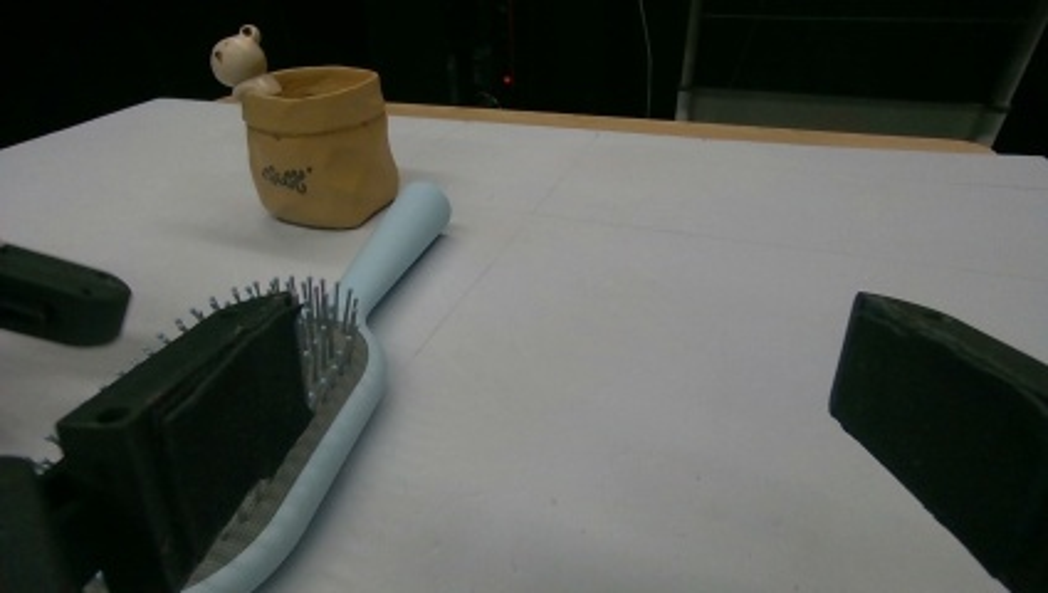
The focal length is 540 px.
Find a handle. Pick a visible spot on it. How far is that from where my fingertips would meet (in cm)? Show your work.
Where the fingertips would meet: pixel (565, 327), depth ≈ 11.2 cm
Handle: pixel (416, 216), depth ≈ 27.1 cm
Forward = object depth - fingertip depth = 27.1 - 11.2 = 15.9 cm
Right of the fingertips ≈ -6.3 cm
Down from the fingertips ≈ -4.7 cm
Straight-line distance = √(forward² + right² + down²) = √(15.9² + (-6.3)² + (-4.7)²) = 17.7 cm
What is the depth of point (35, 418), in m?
0.202
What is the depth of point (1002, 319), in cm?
21.1
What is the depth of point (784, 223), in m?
0.286
